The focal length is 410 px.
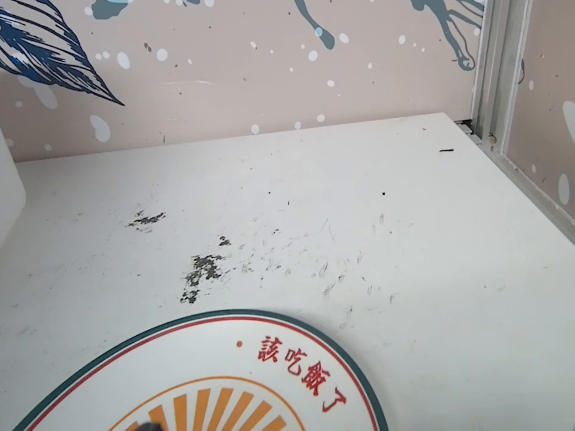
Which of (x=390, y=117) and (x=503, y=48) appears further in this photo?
(x=390, y=117)

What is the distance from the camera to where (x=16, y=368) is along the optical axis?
271 millimetres

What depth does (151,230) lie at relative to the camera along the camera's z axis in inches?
14.44

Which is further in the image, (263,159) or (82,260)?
(263,159)

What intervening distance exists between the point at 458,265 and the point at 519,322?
59 mm

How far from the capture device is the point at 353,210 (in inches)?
14.00

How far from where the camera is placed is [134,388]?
0.25 meters

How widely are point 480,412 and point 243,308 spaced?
157 millimetres

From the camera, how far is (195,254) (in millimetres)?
335

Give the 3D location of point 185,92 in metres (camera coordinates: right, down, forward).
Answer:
(-0.107, -0.128, 0.483)

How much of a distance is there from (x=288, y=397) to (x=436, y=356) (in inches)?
3.42

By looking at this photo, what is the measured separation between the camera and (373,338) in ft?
0.82

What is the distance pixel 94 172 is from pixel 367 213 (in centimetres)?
28.4

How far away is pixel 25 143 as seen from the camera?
0.50m

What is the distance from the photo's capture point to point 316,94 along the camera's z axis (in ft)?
1.60

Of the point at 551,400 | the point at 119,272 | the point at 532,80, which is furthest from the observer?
the point at 532,80

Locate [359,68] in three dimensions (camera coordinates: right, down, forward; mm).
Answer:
(87, -162, 472)

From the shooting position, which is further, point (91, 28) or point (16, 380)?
point (91, 28)

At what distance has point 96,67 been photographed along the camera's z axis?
0.47 m

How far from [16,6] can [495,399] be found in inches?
20.15

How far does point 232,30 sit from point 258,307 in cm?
29.6

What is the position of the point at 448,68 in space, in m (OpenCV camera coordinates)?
(0.199, -0.169, 0.472)

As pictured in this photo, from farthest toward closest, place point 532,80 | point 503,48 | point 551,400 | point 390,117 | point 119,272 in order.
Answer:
point 390,117
point 503,48
point 532,80
point 119,272
point 551,400
